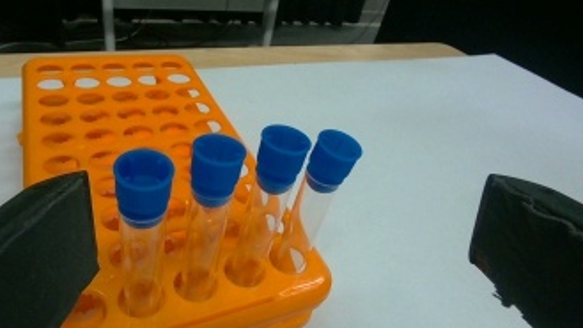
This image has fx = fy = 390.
Q: If you had to point to where the blue cap located at [142, 167] isn't, would you point right or left of centre?
A: right
Q: Shifting the blue cap located at [142, 167] which way, left or right in the camera view, would widen the horizontal gap between it and the blue-capped tube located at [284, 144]?
A: left
